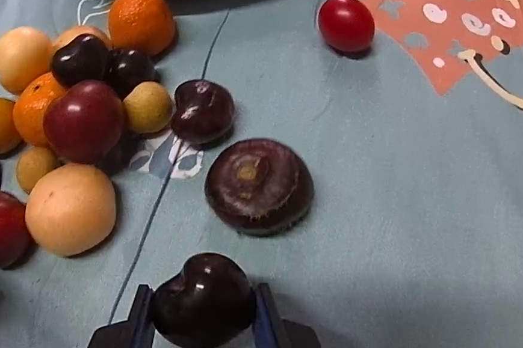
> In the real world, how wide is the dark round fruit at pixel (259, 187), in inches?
I'd say 1.5in.
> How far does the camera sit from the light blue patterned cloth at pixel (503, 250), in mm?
Roughly 118mm from the viewpoint.
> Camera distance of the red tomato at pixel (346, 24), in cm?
Around 16.4cm.
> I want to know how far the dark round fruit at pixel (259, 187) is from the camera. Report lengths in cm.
Somewhere near 14.0cm.
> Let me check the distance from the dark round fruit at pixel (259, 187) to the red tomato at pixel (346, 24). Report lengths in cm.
Around 10.2cm, point to point.
